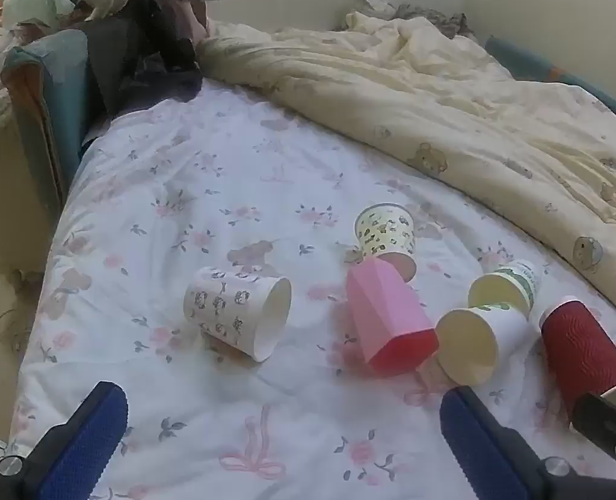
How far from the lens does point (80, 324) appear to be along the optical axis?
0.28 meters

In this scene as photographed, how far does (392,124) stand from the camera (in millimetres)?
602

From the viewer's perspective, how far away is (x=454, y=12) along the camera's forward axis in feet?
4.81

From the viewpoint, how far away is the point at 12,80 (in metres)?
0.34

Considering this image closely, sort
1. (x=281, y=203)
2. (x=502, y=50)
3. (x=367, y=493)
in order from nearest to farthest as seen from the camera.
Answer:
(x=367, y=493) < (x=281, y=203) < (x=502, y=50)

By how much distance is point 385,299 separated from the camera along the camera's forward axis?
1.004 feet

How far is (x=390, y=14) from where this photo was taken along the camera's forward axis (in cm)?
139.2

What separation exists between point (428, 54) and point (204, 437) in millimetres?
1193

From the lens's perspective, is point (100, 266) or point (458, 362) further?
point (100, 266)

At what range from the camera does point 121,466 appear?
207mm

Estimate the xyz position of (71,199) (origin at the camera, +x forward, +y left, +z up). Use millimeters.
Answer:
(424, 315, 74)

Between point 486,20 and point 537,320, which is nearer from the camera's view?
point 537,320

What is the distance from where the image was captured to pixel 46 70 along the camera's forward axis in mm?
359

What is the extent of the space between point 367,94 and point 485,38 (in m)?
1.23

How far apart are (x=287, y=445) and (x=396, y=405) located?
0.10 metres

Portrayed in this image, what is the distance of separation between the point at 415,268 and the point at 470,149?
29.7 centimetres

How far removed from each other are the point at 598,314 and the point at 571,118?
603 mm

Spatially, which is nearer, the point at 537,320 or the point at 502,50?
the point at 537,320

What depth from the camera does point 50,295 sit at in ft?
0.97

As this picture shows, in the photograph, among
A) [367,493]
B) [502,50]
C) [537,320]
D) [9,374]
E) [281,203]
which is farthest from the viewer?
[502,50]

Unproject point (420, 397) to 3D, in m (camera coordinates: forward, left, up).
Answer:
(0.295, -0.100, -0.126)

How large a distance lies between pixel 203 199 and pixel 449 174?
374mm

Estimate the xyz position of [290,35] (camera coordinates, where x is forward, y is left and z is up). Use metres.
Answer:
(1.206, 0.050, 0.798)
